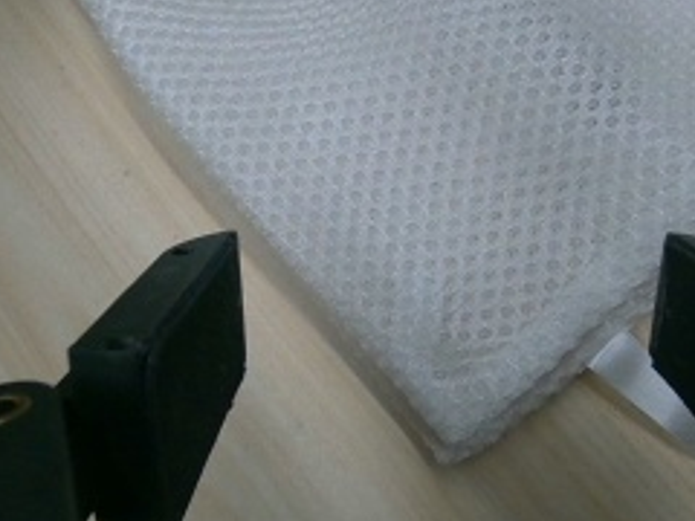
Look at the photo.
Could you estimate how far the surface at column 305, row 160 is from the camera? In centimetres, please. 14.9
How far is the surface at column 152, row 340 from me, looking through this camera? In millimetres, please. 70
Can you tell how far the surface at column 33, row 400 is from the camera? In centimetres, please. 6.9
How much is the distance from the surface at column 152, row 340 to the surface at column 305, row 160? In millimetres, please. 87
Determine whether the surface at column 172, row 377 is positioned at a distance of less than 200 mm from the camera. Yes.
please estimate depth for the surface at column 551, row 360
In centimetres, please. 12.9
